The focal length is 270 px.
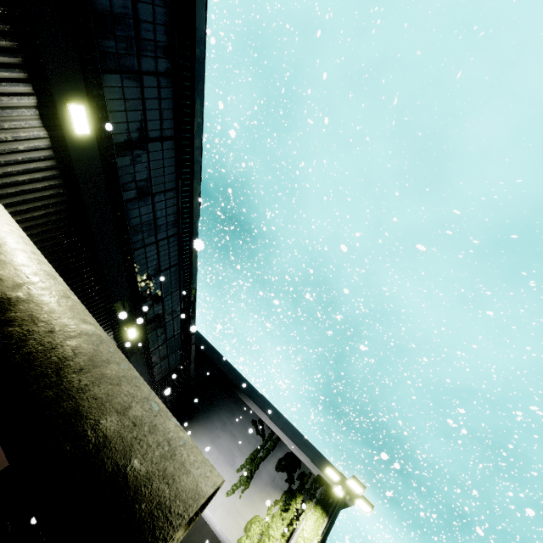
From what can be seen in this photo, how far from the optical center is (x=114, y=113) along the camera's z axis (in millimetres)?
4992

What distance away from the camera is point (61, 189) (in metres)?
4.92

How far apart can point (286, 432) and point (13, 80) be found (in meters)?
17.6

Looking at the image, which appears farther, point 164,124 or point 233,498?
point 233,498

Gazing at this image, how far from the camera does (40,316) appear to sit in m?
2.54

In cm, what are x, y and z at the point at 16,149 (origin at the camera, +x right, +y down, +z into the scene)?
(-390, -186, 415)

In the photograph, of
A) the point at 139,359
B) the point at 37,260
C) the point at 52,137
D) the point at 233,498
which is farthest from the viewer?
the point at 233,498

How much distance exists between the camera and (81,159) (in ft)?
16.0

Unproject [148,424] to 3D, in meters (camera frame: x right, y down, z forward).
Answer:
(-0.97, 1.22, 2.16)

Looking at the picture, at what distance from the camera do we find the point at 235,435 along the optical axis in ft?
52.5

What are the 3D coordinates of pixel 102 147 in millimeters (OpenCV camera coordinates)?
(-3134, -2302, 5027)

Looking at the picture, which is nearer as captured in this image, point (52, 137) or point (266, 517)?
point (52, 137)

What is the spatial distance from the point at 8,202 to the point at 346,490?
16630 mm

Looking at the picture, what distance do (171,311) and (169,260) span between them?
2.56 m

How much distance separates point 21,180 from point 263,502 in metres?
17.0

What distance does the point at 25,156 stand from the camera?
428 centimetres

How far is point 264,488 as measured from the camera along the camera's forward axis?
14.5 metres

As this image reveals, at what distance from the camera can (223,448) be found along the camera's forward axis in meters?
15.4

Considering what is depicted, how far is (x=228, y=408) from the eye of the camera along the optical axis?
670 inches

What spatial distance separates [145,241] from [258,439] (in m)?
14.2

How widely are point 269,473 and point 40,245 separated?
52.1 ft

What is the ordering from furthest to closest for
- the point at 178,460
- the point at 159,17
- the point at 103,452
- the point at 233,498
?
the point at 233,498 > the point at 159,17 > the point at 178,460 > the point at 103,452

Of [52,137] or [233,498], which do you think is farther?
[233,498]
